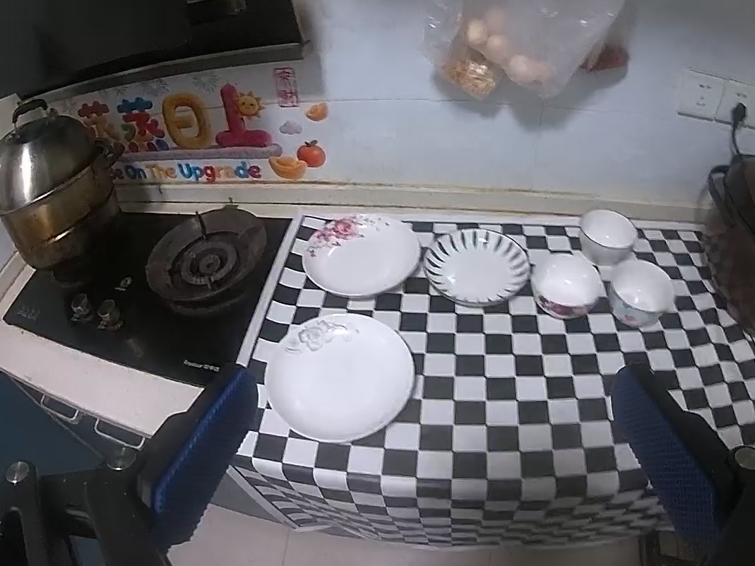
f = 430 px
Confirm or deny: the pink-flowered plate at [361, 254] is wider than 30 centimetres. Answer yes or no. no
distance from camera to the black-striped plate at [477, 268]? 73.8 centimetres
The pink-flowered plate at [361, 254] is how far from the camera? 76.8 centimetres
